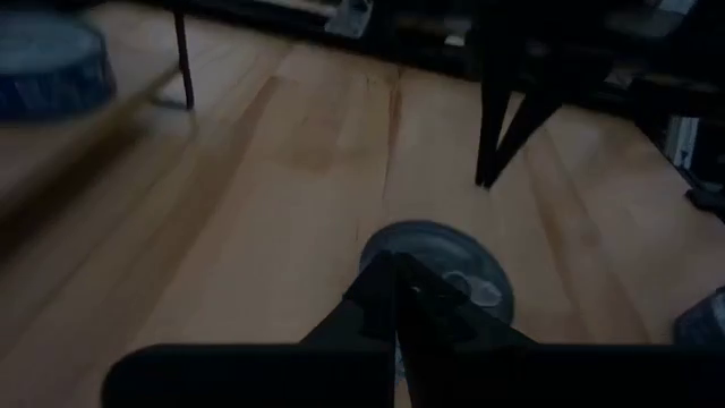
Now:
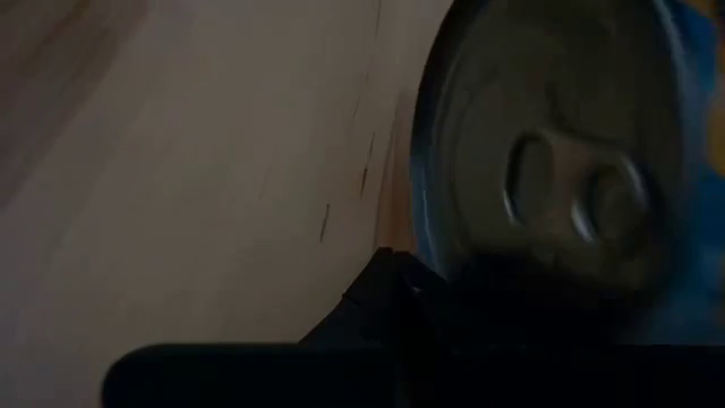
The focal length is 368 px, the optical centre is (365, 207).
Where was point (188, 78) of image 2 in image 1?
[223, 297]
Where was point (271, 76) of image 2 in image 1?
[278, 294]
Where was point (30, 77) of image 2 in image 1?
[120, 298]
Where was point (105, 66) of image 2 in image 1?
[169, 287]
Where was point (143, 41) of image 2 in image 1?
[194, 267]
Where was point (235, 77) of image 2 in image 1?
[254, 296]
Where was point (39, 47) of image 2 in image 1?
[128, 273]
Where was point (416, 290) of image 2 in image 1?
on the gripper
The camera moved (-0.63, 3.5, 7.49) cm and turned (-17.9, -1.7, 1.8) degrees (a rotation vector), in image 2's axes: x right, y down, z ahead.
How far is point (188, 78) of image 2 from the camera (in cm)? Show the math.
In image 1: (223, 297)
Lens distortion: small
With the camera's turn undone = (223, 297) rotated by (17.9, 1.7, -1.8) degrees = (240, 184)
Disparity in y = 184 - 78 = 106 px
Pixels from centre = 184 - 207 = -23 px
Depth = (focal length · move down - pixels from centre · move ahead) / disparity = (368 · 3.5 - (-23) · 7.49) / 106 = (1288 - (-172.27)) / 106 = 1460.27 / 106 = 13.8 cm
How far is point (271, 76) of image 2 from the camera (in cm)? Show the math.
In image 1: (278, 294)
Lens distortion: small
With the camera's turn undone = (278, 294) rotated by (17.9, 1.7, -1.8) degrees = (292, 180)
Disparity in y = 180 - 76 = 104 px
Pixels from centre = 180 - 207 = -27 px
Depth = (focal length · move down - pixels from centre · move ahead) / disparity = (368 · 3.5 - (-27) · 7.49) / 104 = (1288 - (-202.23)) / 104 = 1490.23 / 104 = 14.3 cm
